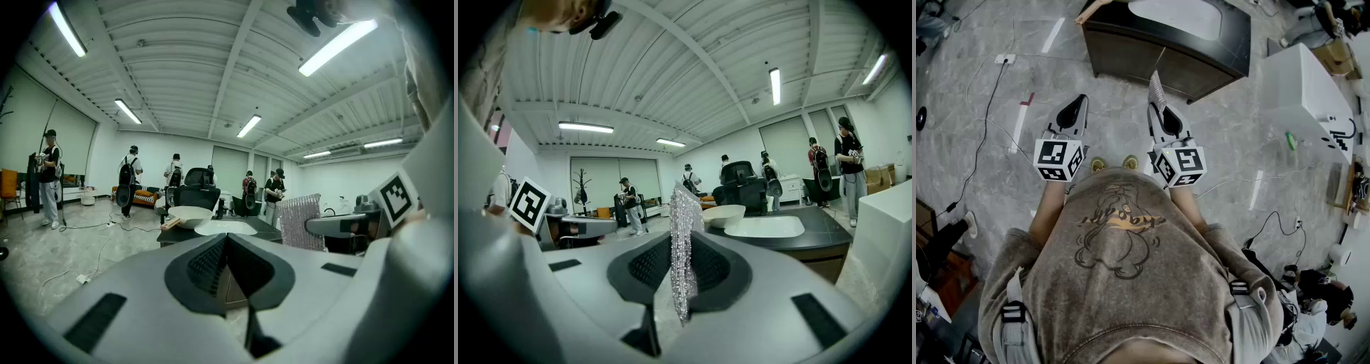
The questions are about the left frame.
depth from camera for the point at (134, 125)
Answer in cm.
304.1 cm.

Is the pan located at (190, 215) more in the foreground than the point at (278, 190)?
Yes.

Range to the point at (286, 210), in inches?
7.9 in.

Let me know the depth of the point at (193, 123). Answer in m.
3.137 m.

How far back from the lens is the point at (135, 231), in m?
1.564 m.

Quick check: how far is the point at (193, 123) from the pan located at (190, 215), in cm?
325.8 cm.

